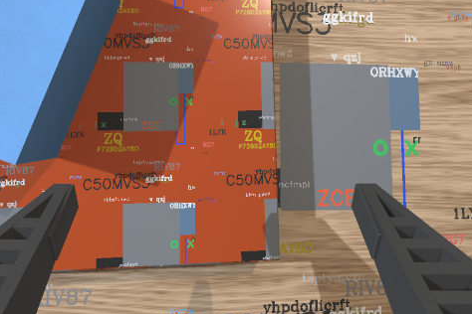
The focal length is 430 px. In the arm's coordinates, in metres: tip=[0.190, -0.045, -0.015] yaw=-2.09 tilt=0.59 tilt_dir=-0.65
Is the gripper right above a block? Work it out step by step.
Block: at (23, 51)
Going straight down, the gripper lands at: (199, 171)
Gap right in the picture ≈ -0.063 m
Gap up in the picture ≈ 0.044 m
Picture right, in the arm's axes = (cos(yaw), sin(yaw)) = (cos(-2.09), sin(-2.09)) = (-0.496, -0.868)
Picture up, in the arm's axes = (-sin(yaw), cos(yaw)) = (0.868, -0.496)
Move = gap right × picture right + gap up × picture up = -0.063 × (-0.496, -0.868) + 0.044 × (0.868, -0.496) = (0.069, 0.033) m
New position = tip + move = (0.190, -0.045) + (0.069, 0.033) = (0.259, -0.012) m
Distance to move = √(0.069² + 0.033²) = 0.076 m
Lined up (within 0.02 m)? 0.076 ≥ 0.02, so no
